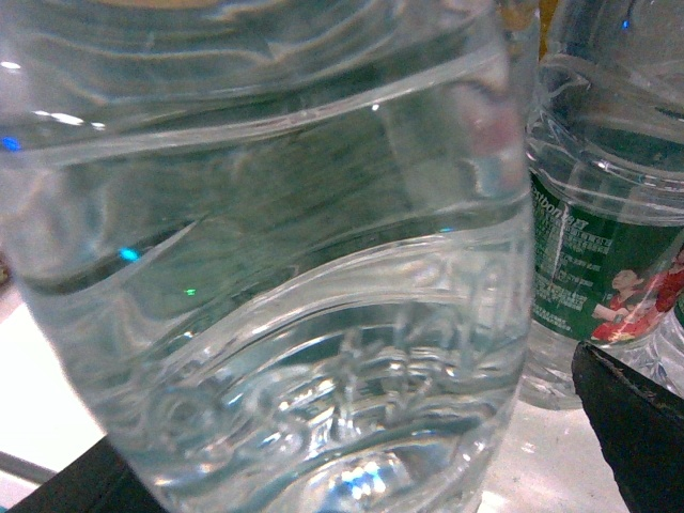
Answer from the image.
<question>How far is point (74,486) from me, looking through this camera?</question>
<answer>I'd estimate 6.5 centimeters.</answer>
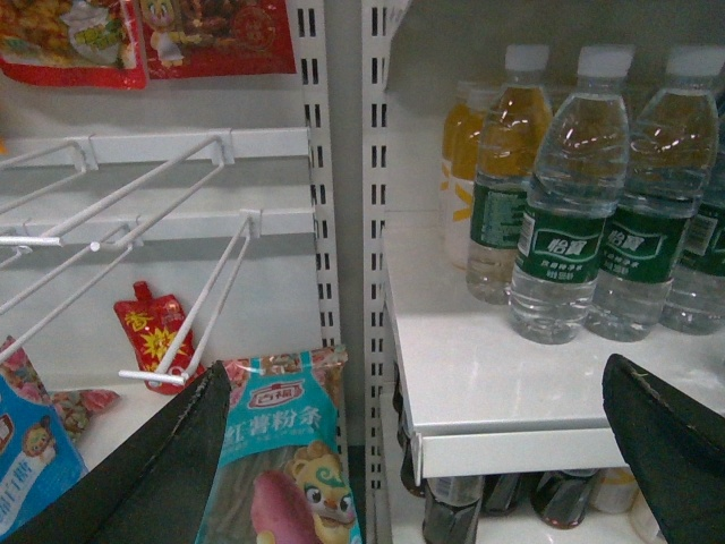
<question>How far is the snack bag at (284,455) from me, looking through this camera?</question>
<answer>I'd estimate 52.3 centimeters.</answer>
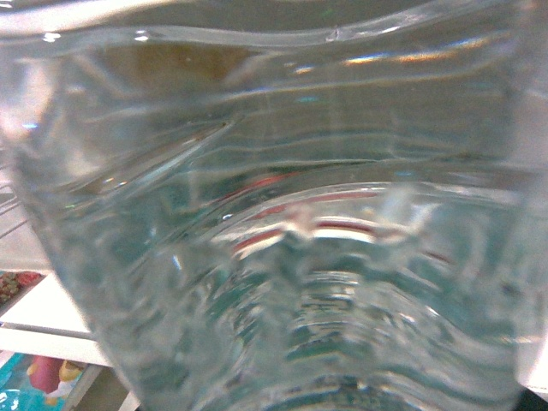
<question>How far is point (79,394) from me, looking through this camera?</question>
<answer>I'd estimate 57.3 centimeters.</answer>
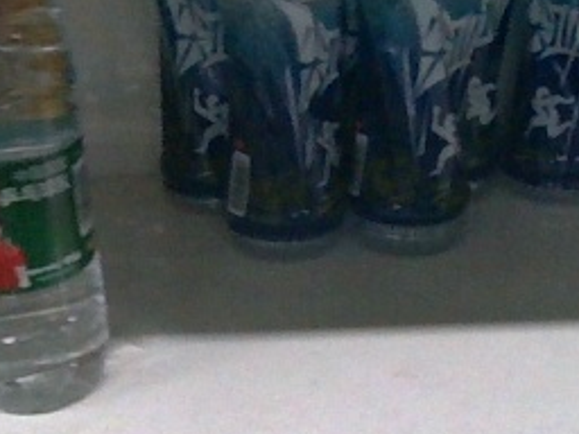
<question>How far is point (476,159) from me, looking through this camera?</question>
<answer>I'd estimate 55.7 centimeters.</answer>
